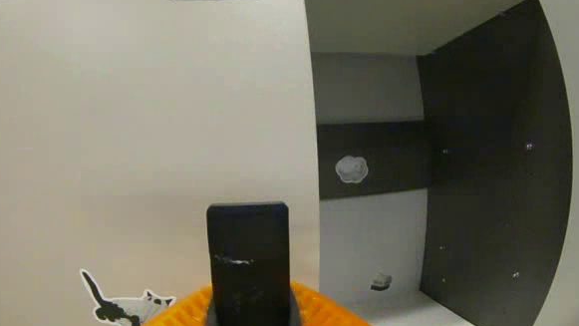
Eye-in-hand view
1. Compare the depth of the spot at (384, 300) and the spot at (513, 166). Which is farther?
the spot at (384, 300)
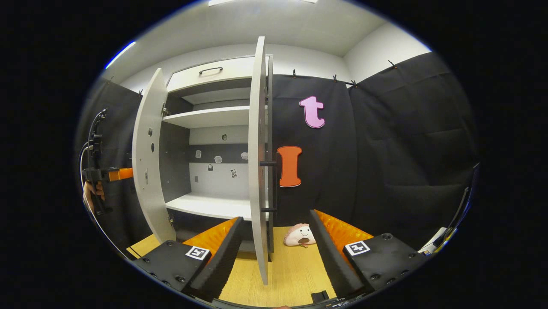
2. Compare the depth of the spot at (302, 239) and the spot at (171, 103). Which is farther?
the spot at (302, 239)
